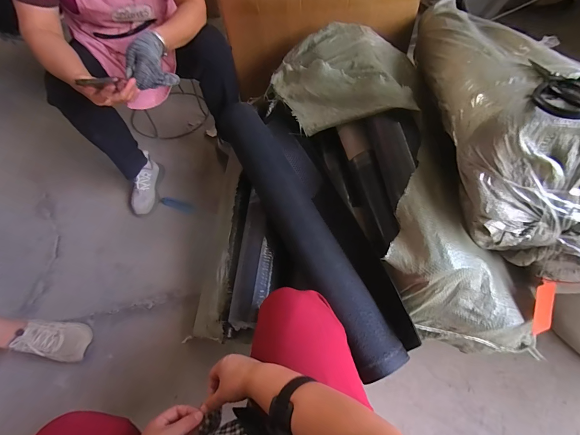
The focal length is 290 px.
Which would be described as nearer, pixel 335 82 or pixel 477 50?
pixel 477 50

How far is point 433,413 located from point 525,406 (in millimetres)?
240

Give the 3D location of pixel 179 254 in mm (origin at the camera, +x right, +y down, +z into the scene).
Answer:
(-386, 130, 1018)

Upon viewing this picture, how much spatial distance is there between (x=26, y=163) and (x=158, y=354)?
1032 millimetres

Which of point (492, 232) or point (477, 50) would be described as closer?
point (492, 232)

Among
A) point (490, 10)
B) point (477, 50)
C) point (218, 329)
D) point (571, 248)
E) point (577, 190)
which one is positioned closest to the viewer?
point (577, 190)

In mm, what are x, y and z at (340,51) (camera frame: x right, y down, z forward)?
(146, -484, 847)

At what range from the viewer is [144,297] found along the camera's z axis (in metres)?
0.94

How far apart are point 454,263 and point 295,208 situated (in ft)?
1.17

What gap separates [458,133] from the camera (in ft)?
1.67

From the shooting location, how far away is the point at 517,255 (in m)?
0.58

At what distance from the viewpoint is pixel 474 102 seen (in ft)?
1.61

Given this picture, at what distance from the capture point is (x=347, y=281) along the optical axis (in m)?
0.63

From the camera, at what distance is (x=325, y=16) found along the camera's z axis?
0.96 m

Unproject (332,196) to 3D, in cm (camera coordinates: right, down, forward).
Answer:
(11.7, -5.7, 79.0)

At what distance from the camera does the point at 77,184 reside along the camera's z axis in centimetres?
119.4

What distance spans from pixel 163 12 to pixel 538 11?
2.16 m

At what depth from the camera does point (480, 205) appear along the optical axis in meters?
0.51

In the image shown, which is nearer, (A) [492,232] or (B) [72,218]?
(A) [492,232]

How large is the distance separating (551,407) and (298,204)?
2.789 feet

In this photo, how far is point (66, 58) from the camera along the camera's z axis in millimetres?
701

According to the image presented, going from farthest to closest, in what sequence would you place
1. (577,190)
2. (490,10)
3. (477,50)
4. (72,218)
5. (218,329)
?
1. (490,10)
2. (72,218)
3. (218,329)
4. (477,50)
5. (577,190)

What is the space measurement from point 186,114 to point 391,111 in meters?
1.15
